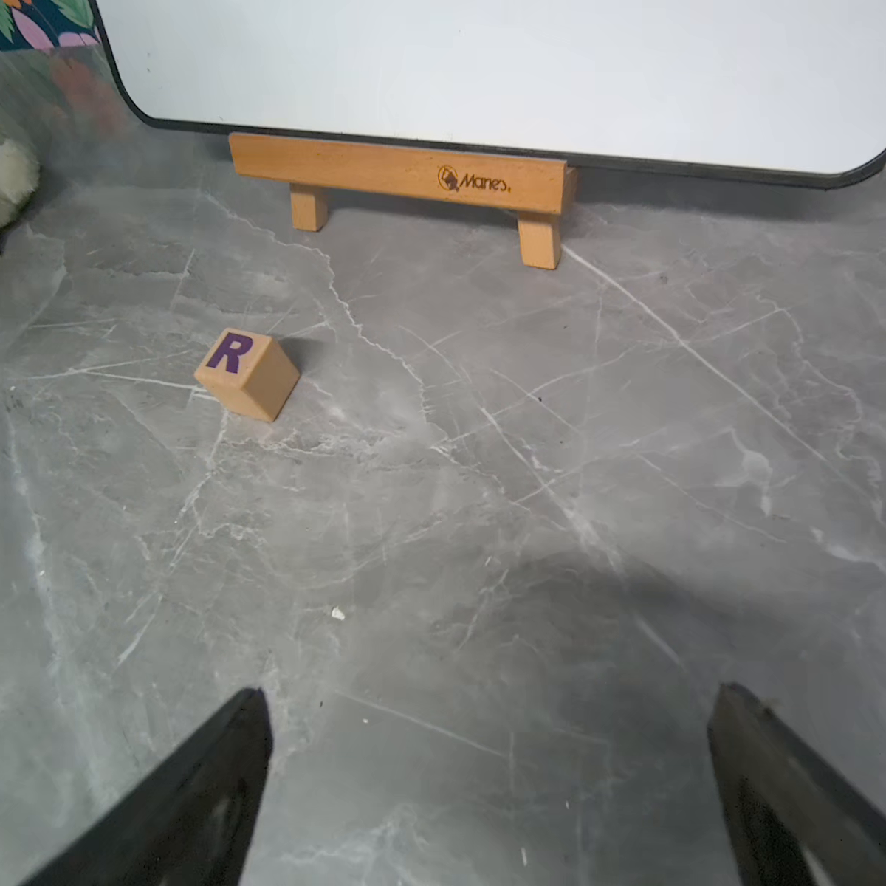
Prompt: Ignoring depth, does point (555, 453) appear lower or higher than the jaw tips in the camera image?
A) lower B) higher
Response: B)

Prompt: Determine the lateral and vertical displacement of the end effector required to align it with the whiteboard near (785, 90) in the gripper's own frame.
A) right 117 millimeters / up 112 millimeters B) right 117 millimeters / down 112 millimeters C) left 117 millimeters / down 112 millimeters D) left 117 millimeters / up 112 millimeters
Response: A)

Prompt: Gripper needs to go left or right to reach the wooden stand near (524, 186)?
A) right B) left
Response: A)

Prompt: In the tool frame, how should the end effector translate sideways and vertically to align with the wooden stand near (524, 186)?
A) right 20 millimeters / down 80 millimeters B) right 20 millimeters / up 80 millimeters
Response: B)

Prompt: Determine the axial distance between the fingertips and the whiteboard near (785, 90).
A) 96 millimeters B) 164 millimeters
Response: B)

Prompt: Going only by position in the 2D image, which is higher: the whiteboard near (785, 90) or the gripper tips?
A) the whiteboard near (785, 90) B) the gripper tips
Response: A)

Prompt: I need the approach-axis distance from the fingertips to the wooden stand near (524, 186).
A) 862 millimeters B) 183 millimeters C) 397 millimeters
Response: B)

